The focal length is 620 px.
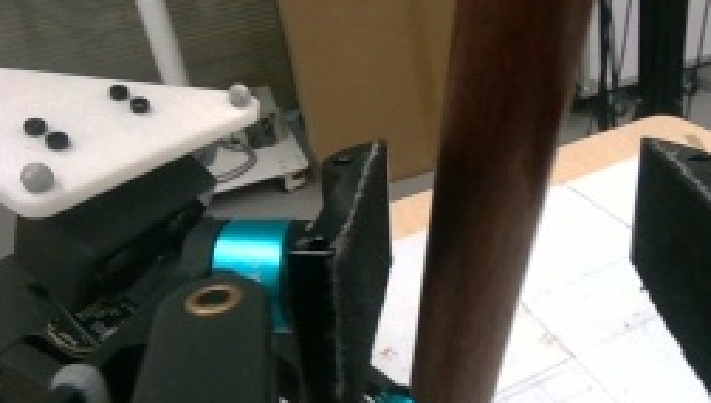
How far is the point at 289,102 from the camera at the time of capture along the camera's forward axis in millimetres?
2612

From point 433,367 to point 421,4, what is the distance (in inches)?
72.88

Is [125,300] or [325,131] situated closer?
[125,300]

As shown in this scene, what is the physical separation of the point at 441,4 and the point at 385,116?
0.40m

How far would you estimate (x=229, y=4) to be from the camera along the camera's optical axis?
2.39 metres

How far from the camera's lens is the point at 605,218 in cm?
50.9

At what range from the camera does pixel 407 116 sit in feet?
6.56

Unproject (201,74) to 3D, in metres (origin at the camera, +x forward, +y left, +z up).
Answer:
(2.473, 0.585, 0.497)

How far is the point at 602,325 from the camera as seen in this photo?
40.1 centimetres

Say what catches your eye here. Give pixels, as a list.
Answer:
- wooden handle (509, 111)

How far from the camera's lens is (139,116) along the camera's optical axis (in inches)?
6.67

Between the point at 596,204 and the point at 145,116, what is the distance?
0.45m

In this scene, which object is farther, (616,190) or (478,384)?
(616,190)

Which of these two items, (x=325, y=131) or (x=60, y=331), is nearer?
(x=60, y=331)

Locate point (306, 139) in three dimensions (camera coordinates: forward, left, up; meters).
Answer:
(2.284, 0.171, 0.229)

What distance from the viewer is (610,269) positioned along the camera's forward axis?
1.471ft

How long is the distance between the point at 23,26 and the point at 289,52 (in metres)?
1.01

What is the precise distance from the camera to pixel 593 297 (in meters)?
0.43
